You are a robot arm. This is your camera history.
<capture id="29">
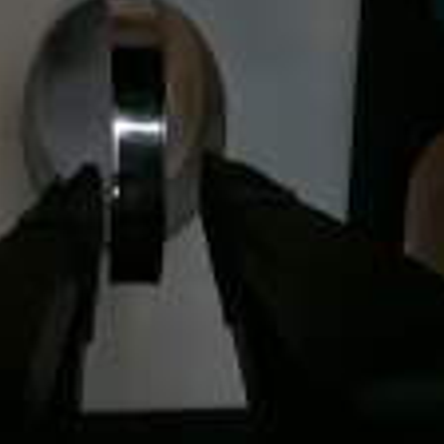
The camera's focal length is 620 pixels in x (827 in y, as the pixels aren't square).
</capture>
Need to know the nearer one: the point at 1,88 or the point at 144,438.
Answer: the point at 1,88
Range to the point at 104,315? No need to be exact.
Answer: 21 centimeters
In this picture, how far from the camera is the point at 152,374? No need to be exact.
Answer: 22 centimeters
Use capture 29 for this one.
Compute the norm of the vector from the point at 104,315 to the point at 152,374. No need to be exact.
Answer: 2 centimeters
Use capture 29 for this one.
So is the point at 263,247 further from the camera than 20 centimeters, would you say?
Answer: no
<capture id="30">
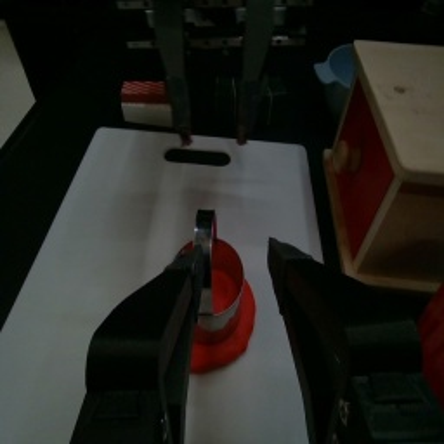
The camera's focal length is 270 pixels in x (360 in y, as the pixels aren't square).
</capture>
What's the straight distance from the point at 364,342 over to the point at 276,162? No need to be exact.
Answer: 29 centimeters
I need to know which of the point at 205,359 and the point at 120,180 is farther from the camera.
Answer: the point at 120,180
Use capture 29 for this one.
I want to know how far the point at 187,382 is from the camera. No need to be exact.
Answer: 22 centimeters
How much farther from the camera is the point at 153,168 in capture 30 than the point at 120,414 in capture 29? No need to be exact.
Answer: 11 centimeters
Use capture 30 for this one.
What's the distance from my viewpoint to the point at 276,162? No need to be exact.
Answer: 34 centimeters
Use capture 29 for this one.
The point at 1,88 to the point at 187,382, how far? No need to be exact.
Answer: 10 centimeters
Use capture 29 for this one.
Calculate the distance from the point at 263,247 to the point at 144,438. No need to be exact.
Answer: 13 centimeters
